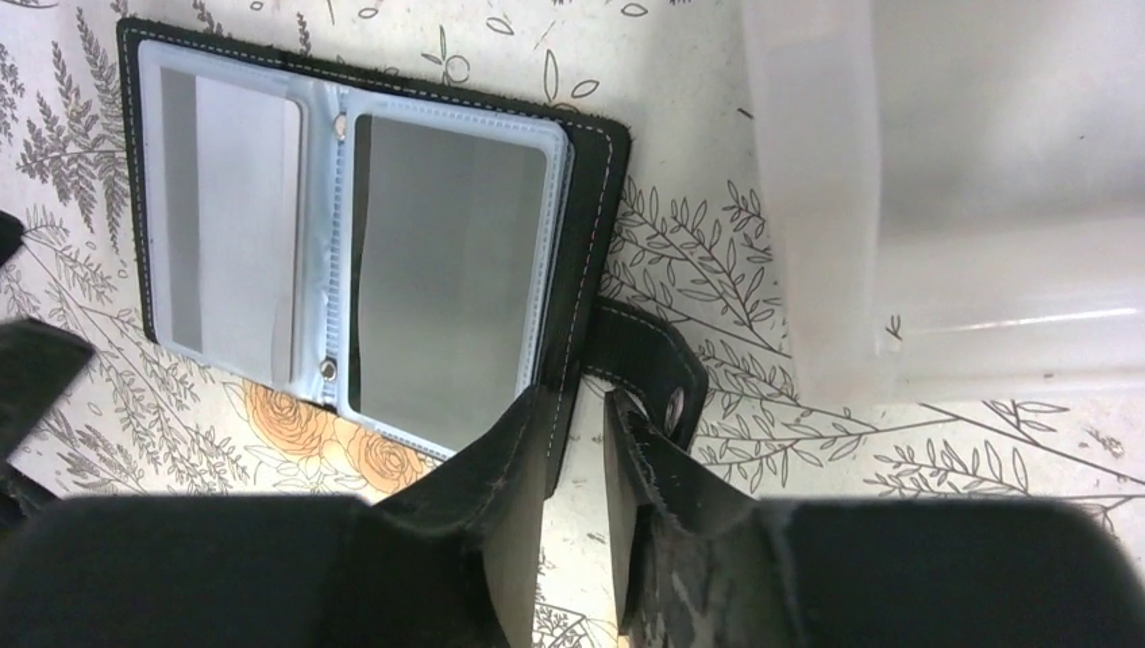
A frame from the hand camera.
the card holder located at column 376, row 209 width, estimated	99 mm.
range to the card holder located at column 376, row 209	150 mm.
